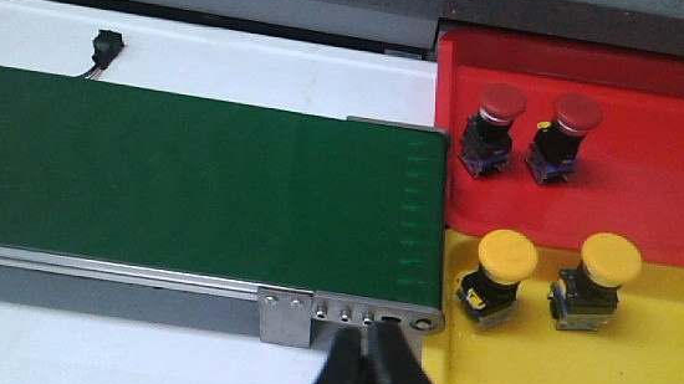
With the gripper camera view in mind, would the red button at (501, 100) be wider than 5cm?
Answer:
nope
Is the measured width of the yellow button at (508, 252) above 2cm?
Answer:
yep
Looking at the picture, would you say the red tray at (670, 177) is left or right of the red button at (501, 100)?
Answer:
right
To get the yellow button at (508, 252) over to the red tray at (670, 177), would it have to go right or left in the image?
Answer:
right
Taking the yellow button at (508, 252) as the starting point, is the red button at (501, 100) up or down in the frame?
Answer:
up
If you start at the red tray at (670, 177) and move toward the red button at (501, 100) in the picture, do you go down or up?
Answer:
up
